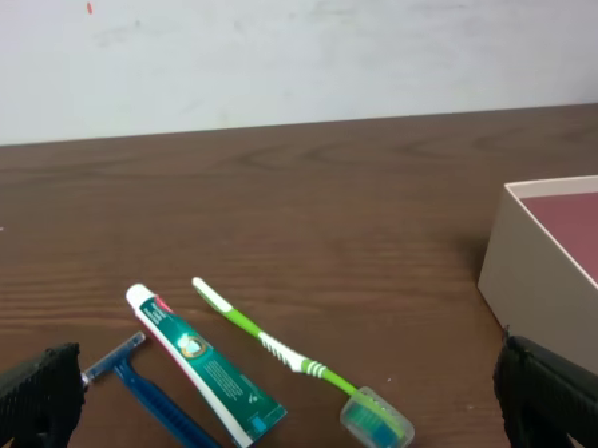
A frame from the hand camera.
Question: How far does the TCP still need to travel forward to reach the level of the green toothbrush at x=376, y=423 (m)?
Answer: That'd be 0.089 m.

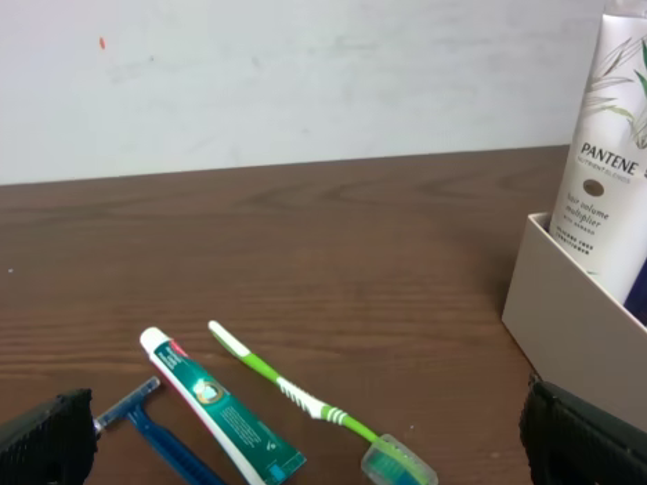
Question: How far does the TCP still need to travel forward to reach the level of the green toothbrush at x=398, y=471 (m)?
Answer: That'd be 0.089 m.

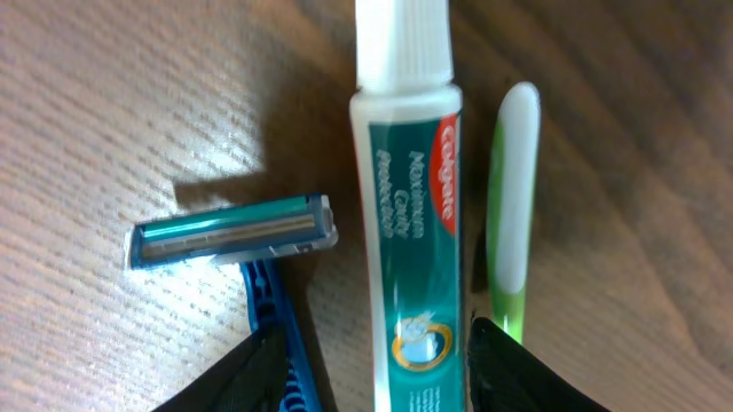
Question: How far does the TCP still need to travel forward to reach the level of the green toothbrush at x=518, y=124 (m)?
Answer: That'd be 0.017 m.

